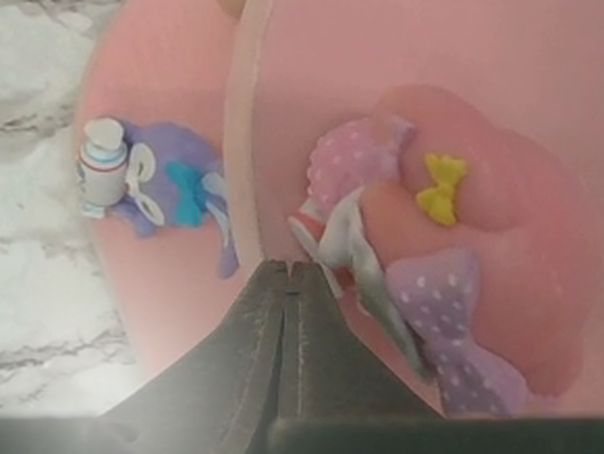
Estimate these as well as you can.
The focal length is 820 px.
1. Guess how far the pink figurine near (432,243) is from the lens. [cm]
15.0
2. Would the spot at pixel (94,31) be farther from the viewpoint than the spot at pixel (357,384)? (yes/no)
Yes.
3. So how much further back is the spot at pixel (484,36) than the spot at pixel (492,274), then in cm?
3.3
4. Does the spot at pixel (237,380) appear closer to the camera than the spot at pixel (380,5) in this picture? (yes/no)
Yes.
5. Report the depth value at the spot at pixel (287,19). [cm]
16.0
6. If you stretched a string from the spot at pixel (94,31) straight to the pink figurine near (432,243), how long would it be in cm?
22.8
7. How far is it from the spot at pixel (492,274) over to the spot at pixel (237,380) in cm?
7.0
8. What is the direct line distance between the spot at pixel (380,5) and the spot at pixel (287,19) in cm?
2.2
